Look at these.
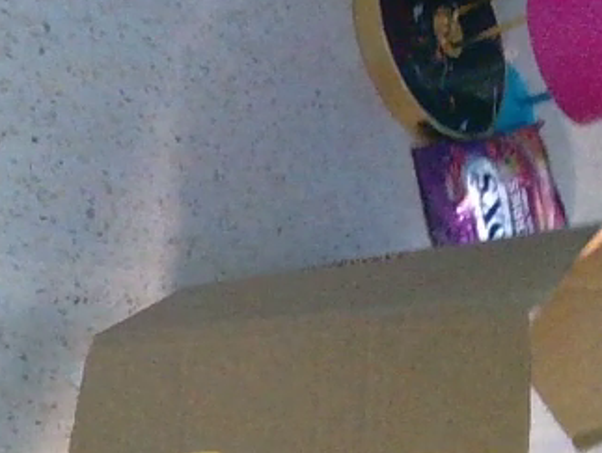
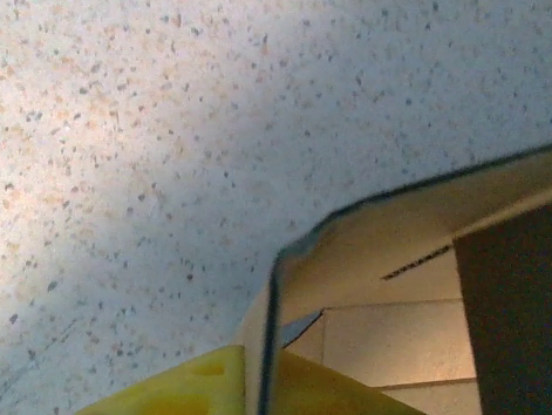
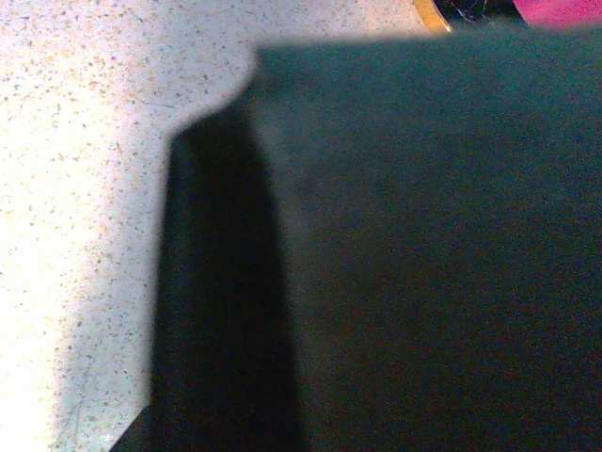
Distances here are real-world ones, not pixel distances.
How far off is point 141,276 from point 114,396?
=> Approx. 9.7 cm.
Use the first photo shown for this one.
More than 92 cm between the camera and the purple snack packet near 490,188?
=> No.
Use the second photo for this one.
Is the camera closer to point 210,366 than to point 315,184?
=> Yes.
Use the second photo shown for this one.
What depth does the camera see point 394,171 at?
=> Approx. 21.0 cm.
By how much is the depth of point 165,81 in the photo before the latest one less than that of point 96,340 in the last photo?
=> 8.6 cm.
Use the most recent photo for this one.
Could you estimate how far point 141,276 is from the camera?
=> Approx. 28.9 cm.
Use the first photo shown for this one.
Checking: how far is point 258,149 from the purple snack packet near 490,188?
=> Approx. 18.9 cm.
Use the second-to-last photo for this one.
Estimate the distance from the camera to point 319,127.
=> Approx. 20.6 cm.
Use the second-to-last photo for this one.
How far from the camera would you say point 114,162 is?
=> Approx. 18.6 cm.
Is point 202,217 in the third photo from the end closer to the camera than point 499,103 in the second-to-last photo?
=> No.
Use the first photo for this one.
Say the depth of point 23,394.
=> Approx. 28.9 cm.
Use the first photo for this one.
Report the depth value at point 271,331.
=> Approx. 17.9 cm.
